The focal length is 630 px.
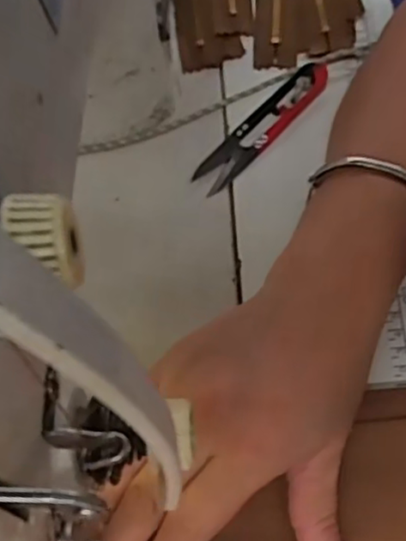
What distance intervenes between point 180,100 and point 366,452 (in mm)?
242

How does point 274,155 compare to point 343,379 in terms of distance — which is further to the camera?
point 274,155

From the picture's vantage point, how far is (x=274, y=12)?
449 millimetres

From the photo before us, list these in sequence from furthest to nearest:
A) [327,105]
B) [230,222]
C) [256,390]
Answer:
[327,105], [230,222], [256,390]

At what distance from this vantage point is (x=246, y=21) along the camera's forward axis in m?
0.44

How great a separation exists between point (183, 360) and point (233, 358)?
24 millimetres

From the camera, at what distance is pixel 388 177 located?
11.54 inches

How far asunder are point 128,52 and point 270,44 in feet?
0.36

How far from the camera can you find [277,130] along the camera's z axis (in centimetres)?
39.0

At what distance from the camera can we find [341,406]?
25.2cm

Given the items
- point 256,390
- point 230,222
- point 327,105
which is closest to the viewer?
point 256,390

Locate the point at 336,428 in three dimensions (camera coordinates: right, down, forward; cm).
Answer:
(5.6, 6.5, 25.1)

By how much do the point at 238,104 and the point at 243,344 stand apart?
7.78 inches

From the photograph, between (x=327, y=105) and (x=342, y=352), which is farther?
(x=327, y=105)

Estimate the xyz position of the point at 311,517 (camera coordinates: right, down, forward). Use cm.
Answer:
(4.6, 10.3, 24.9)

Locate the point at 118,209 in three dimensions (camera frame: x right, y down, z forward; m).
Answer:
(-0.047, -0.031, 0.373)

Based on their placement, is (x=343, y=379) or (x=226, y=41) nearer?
(x=343, y=379)

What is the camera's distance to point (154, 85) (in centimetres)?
38.5

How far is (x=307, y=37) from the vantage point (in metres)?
0.43

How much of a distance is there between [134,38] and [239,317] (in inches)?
6.53

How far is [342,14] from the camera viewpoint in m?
0.43

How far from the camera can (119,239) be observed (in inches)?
14.27

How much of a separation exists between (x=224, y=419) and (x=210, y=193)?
172 mm
